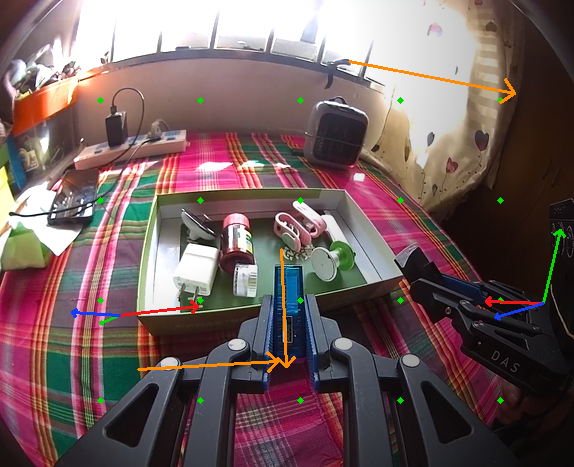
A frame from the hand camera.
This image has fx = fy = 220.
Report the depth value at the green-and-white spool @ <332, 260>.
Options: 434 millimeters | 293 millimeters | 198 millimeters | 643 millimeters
198 millimeters
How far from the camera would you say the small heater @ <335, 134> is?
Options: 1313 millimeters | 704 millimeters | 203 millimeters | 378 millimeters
378 millimeters
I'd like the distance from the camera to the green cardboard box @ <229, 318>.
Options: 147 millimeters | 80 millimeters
147 millimeters
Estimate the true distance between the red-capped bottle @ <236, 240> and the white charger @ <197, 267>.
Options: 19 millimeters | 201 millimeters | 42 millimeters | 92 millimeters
42 millimeters
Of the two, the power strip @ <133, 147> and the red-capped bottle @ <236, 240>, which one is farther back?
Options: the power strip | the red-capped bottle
the power strip
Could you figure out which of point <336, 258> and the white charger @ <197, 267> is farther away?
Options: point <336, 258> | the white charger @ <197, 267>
point <336, 258>
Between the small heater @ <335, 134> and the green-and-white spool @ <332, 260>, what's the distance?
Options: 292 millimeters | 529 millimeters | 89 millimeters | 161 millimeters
292 millimeters
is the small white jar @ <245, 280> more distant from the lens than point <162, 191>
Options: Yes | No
No
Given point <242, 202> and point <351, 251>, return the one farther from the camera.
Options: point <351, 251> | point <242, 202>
point <242, 202>
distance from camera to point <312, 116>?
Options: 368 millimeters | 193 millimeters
368 millimeters
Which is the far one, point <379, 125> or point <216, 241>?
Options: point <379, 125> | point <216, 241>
point <379, 125>
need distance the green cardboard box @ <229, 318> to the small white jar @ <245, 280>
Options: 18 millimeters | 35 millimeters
35 millimeters
